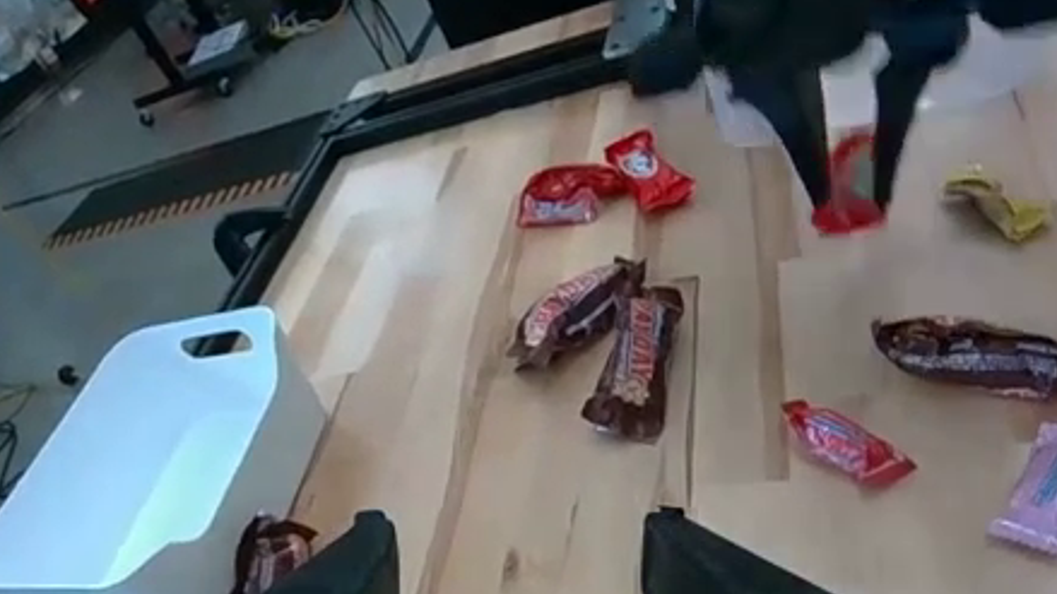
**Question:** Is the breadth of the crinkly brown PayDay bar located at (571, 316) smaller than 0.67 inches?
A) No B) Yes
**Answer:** A

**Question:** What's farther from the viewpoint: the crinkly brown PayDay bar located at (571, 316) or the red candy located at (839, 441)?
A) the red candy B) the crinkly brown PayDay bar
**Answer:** B

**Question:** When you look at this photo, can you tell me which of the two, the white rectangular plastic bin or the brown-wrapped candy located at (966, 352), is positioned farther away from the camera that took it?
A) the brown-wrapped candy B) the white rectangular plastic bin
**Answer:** B

